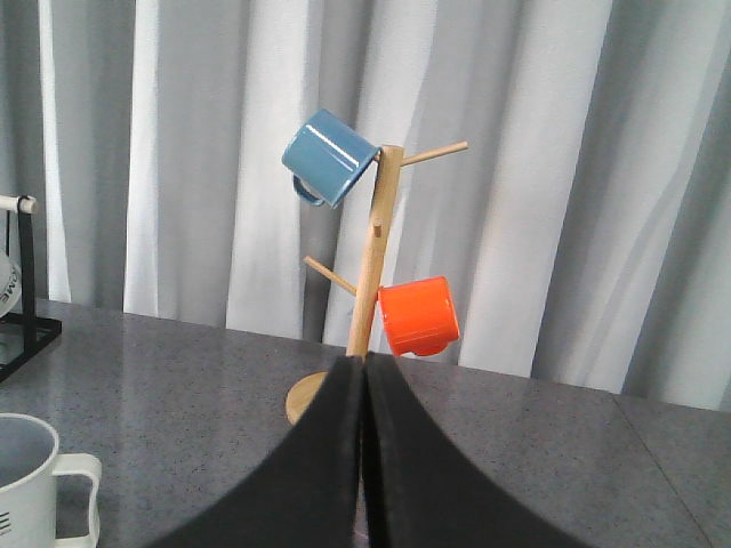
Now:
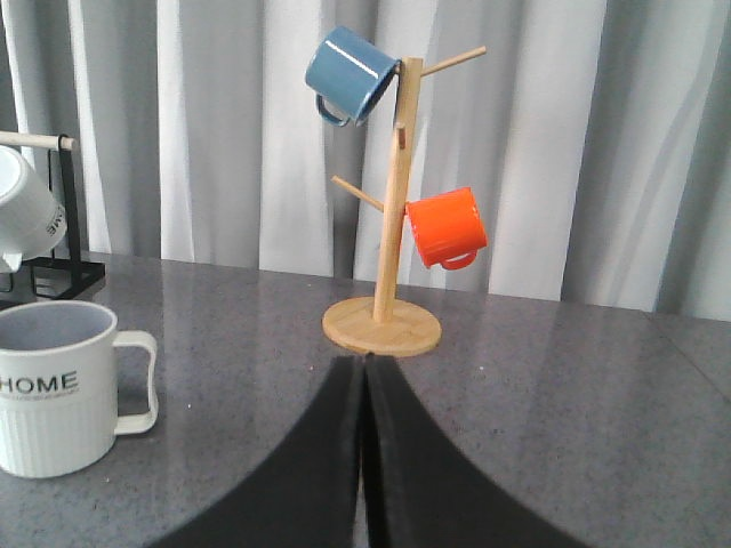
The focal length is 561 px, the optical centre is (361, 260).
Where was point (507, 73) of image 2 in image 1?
[489, 150]
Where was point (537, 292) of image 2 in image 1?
[508, 368]
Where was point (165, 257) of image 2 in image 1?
[127, 310]
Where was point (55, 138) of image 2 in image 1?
[14, 200]
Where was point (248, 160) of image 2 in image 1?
[220, 217]
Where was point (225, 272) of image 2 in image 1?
[189, 332]
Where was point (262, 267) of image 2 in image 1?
[228, 326]
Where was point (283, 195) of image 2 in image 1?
[255, 256]
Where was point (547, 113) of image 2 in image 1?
[527, 196]
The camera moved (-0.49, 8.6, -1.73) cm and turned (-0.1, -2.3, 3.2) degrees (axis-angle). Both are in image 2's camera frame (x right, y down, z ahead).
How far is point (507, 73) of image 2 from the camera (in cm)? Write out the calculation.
Same point in image 1: (489, 150)
Lens distortion: small
Corrected for the turn = (489, 150) rotated by (0.1, 2.3, -3.2) degrees = (506, 140)
Parallax in y = 140 - 73 = 67 px
Pixels from centre = 140 - 260 = -120 px
Depth = (focal length × move down - pixels from centre × move ahead) / parallax = (561 × 8.6 - (-120) × (-1.73)) / 67 = (4824.6 - 207.6) / 67 = 4617 / 67 = 68.9 cm
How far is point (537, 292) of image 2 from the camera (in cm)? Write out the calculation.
Same point in image 1: (508, 368)
Lens distortion: small
Corrected for the turn = (508, 368) rotated by (0.1, 2.3, -3.2) degrees = (538, 359)
Parallax in y = 359 - 292 = 67 px
Pixels from centre = 359 - 260 = 99 px
Depth = (focal length × move down - pixels from centre × move ahead) / parallax = (561 × 8.6 - 99 × (-1.73)) / 67 = (4824.6 - (-171.27)) / 67 = 4995.87 / 67 = 74.6 cm
